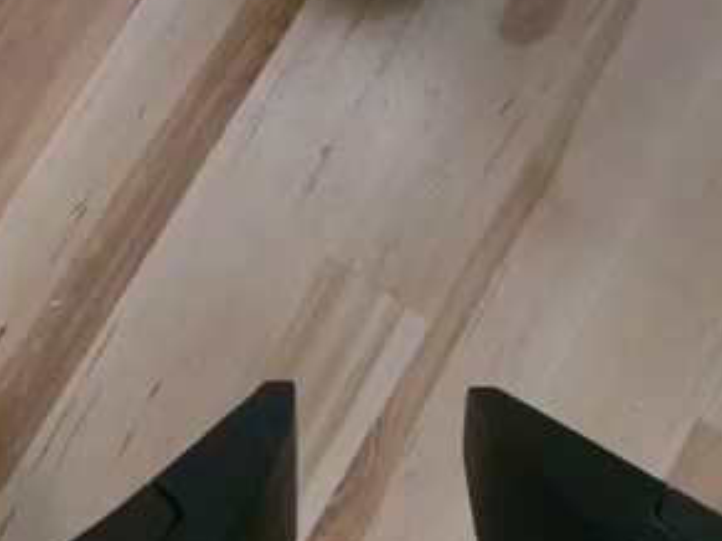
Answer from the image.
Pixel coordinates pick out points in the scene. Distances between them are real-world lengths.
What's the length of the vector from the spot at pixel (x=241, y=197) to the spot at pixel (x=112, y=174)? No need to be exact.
~4 centimetres
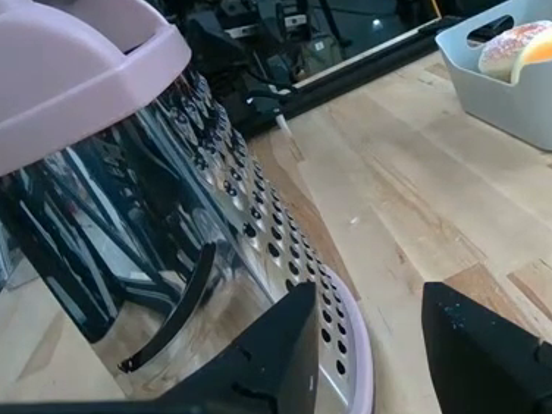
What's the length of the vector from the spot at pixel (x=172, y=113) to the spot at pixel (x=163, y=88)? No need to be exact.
~1 centimetre
